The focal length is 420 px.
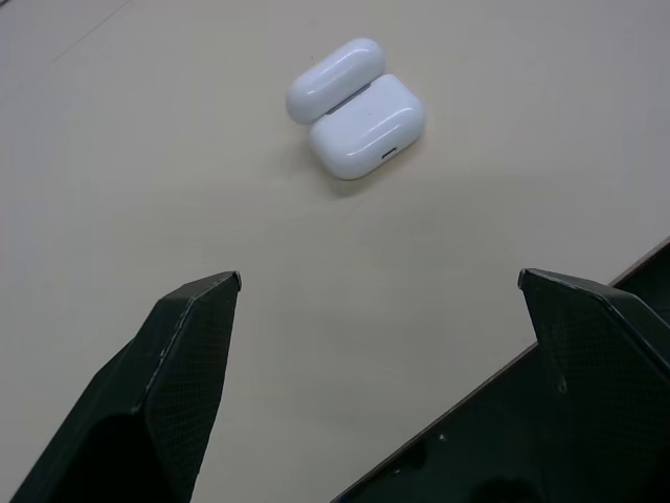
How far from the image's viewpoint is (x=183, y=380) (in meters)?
0.066

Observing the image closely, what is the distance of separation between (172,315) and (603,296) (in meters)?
0.075

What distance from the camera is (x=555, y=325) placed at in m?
0.086

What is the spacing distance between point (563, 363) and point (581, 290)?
0.64 inches

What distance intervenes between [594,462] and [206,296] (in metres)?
0.077

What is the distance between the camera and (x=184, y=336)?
67 millimetres

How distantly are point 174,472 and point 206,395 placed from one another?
1.5cm

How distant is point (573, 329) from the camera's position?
0.259ft

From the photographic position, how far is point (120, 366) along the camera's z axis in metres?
0.061

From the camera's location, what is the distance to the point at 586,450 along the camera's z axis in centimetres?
7.5

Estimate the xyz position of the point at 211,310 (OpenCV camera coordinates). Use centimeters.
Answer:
(-2.4, 1.2, 8.1)

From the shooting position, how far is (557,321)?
0.085 meters

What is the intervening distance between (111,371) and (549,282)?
0.085 metres

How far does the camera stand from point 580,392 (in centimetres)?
7.6

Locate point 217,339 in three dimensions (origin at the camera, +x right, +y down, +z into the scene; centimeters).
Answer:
(-2.4, 1.8, 8.3)

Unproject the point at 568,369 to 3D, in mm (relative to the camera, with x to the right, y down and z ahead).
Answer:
(46, 23, 80)

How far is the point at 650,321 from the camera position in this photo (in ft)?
0.216
